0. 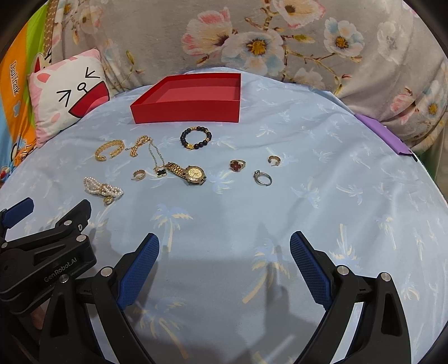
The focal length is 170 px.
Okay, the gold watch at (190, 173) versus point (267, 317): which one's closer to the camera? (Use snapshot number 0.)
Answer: point (267, 317)
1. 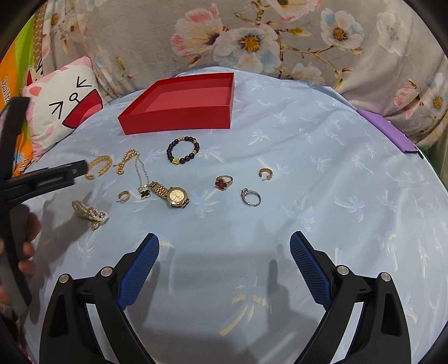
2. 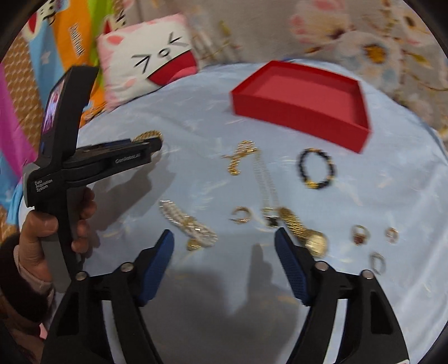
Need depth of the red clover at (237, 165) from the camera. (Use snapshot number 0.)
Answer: 22.7cm
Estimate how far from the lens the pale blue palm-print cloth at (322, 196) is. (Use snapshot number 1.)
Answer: 19.0cm
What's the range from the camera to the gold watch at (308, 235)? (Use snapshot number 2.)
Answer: 14.0cm
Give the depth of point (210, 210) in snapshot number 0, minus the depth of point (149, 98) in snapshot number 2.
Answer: -26.4cm
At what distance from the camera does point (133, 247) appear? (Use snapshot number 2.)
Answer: 15.7cm
